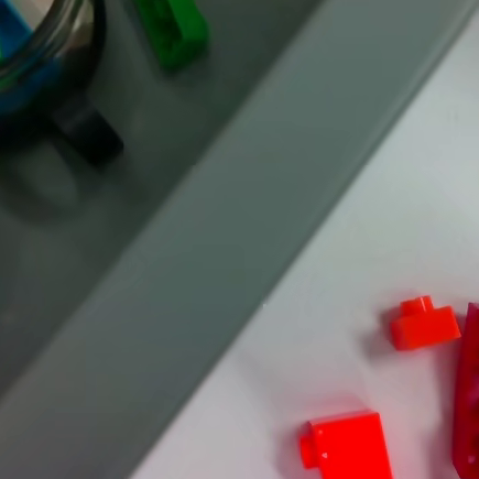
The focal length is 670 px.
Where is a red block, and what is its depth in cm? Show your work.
Position in the image: (346, 446)
Edge pixels: (301, 460), (385, 445)
Size in the image = √((385 - 301)² + (460 - 445)²) = 85 px
True size ≈ 2.3 cm
Distance = focal length × true size / size in the image = 670 × 2.3 / 85 = 18.1 cm
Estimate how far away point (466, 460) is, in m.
0.190
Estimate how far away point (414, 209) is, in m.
0.209
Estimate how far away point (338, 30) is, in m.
0.055
